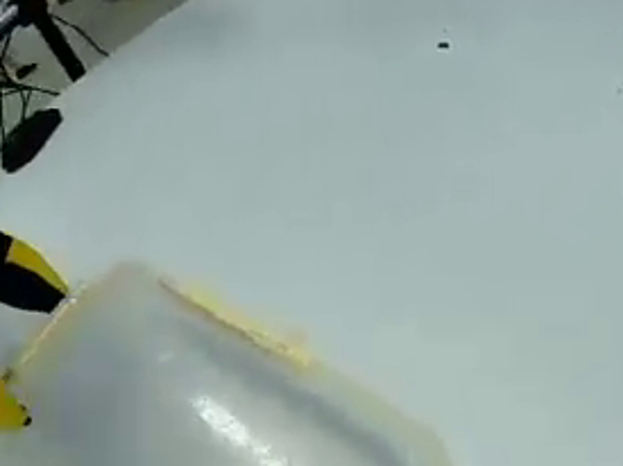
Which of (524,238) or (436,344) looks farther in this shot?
(524,238)

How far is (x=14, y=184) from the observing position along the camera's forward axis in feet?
1.565

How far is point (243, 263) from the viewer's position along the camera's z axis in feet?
0.937

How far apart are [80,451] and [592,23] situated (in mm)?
579

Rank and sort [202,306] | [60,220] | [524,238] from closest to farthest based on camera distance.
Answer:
[524,238] < [202,306] < [60,220]

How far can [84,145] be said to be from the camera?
0.469 meters

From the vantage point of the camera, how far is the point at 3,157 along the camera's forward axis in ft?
1.667

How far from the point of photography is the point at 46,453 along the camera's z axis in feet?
0.760

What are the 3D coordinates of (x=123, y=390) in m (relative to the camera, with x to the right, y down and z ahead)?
(-0.108, 0.087, 0.247)

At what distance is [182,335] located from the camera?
26.2 cm

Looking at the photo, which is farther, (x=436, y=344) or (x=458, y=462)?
(x=436, y=344)

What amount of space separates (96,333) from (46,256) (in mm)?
121

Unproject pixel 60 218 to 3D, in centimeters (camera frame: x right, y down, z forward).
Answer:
(-22.3, -2.3, 38.8)

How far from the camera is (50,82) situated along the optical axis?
274.4cm

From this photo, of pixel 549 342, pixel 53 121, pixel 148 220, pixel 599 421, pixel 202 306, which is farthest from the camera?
pixel 53 121

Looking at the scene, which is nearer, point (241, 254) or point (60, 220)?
point (241, 254)

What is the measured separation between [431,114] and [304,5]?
314 mm

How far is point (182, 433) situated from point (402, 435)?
0.364 ft

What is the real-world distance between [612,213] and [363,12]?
36.9 centimetres

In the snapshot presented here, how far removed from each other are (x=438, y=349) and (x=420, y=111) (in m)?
0.196

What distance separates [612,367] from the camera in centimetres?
18.6

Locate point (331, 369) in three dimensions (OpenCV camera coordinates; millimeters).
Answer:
(10, 66, 224)

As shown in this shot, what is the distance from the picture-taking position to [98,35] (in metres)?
3.397
